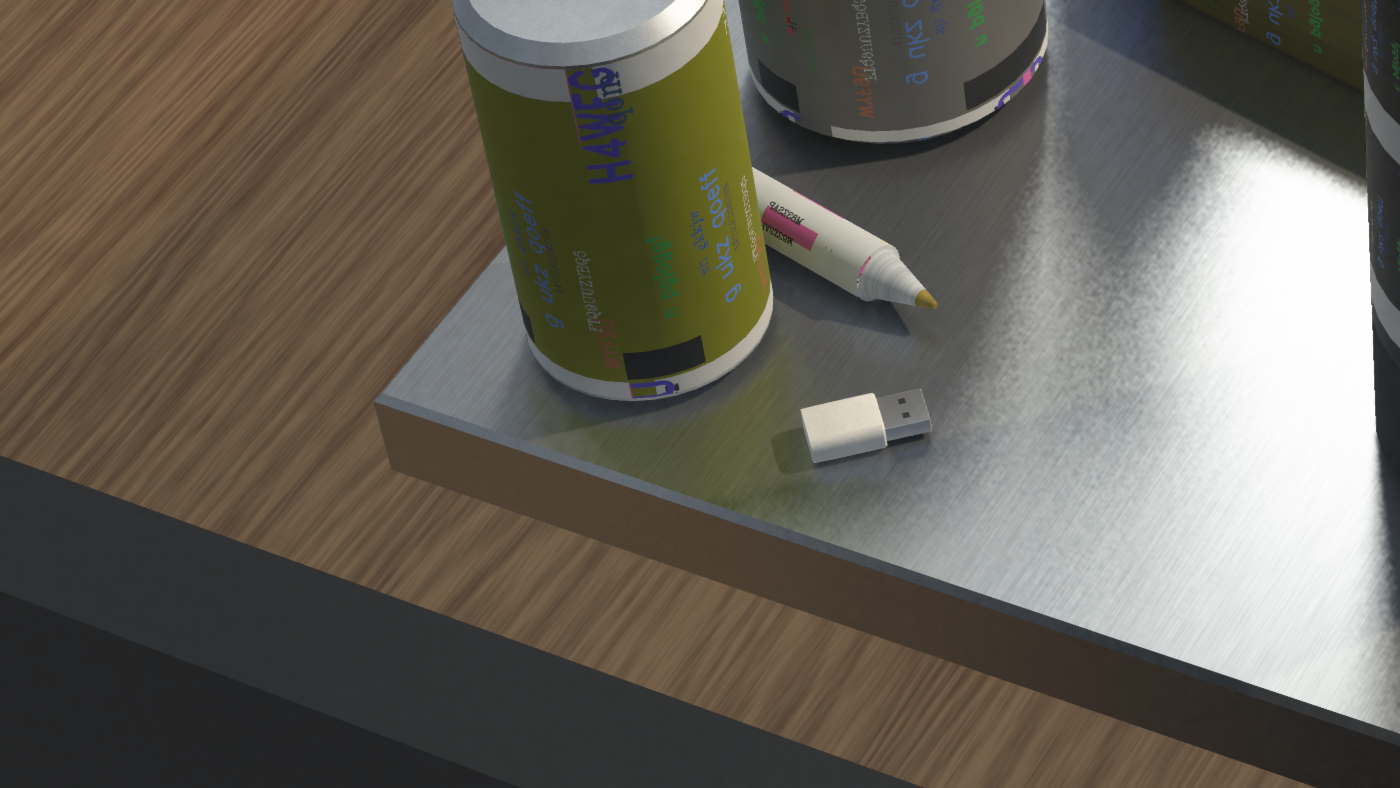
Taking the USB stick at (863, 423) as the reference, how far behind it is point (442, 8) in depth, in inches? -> Depth difference is 61.6 inches.
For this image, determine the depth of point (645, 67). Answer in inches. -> Roughly 40.6 inches from the viewpoint.
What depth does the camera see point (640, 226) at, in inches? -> 41.9 inches from the camera.
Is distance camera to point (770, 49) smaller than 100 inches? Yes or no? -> Yes.
